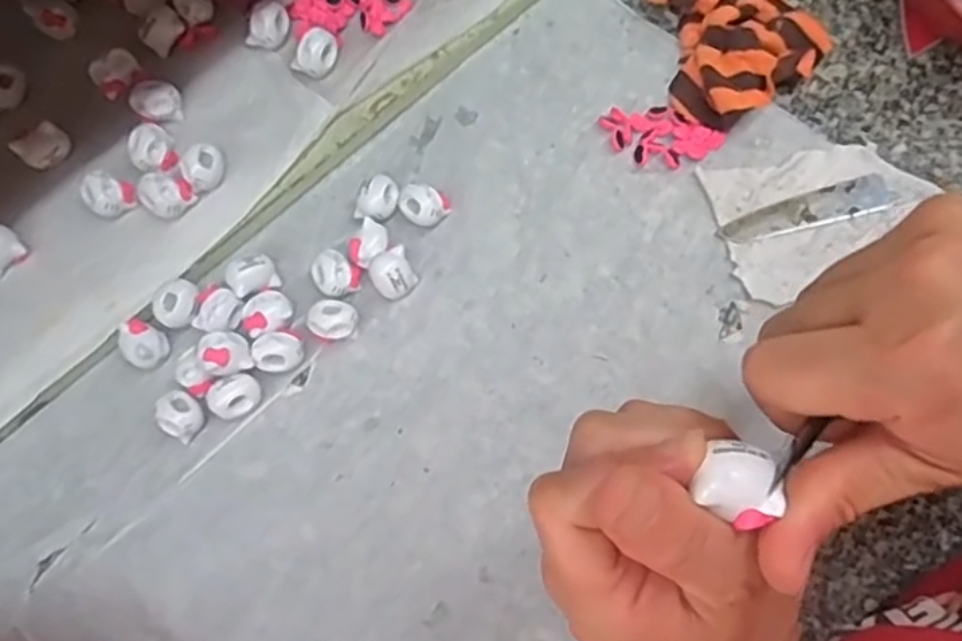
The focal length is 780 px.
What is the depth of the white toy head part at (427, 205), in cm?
42.7
